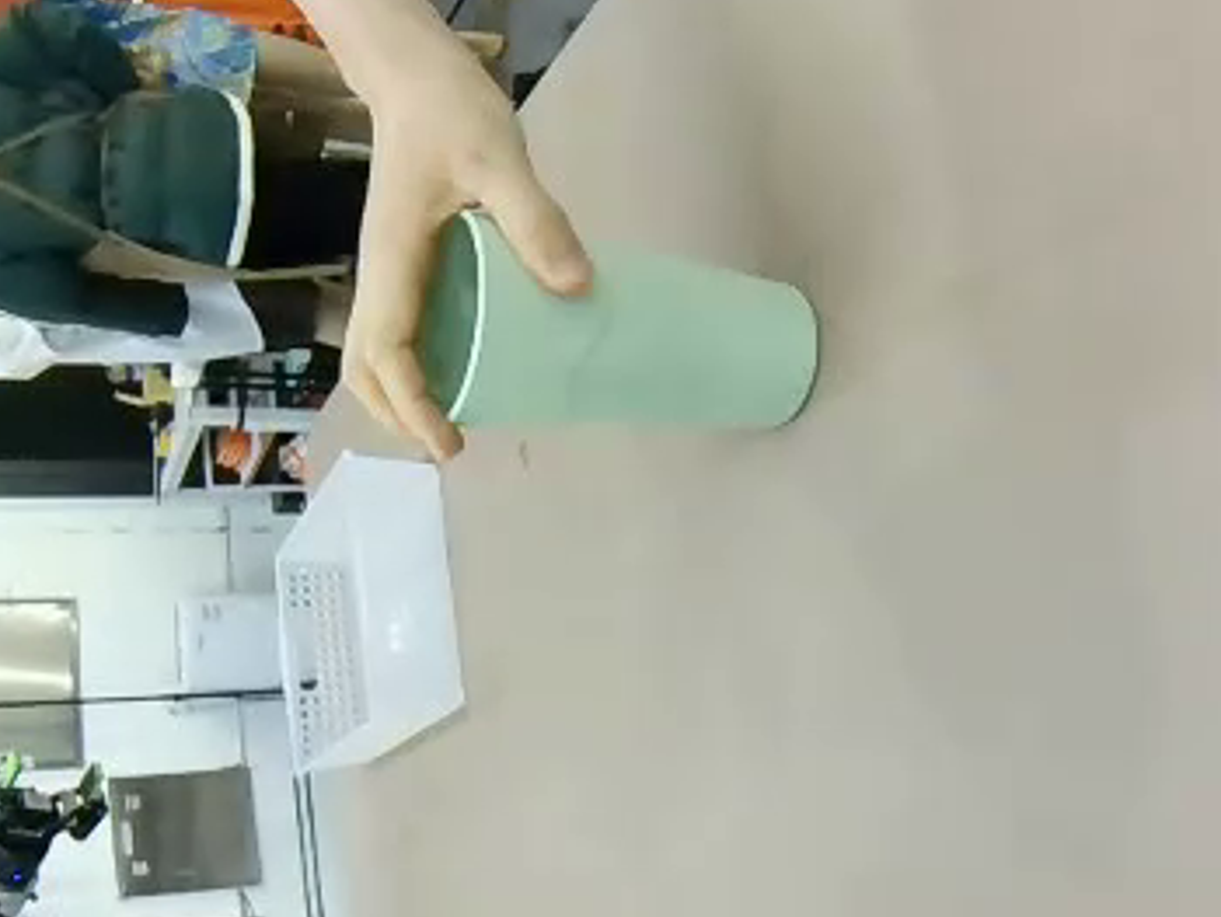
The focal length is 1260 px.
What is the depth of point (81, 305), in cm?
202.1
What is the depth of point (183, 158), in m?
1.952
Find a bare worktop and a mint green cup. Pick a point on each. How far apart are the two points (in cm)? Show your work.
Bare worktop: at (1083, 524), depth: about 42.1 cm
Mint green cup: at (643, 339), depth: about 47.9 cm
Offset across the image: about 17.3 cm
Depth offset = 47.9 - 42.1 = 5.8 cm
Distance = sqrt(offset across the image^2 + depth offset^2) = sqrt(17.3^2 + 5.8^2) = 18.2 cm
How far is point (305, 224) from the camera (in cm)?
217.0
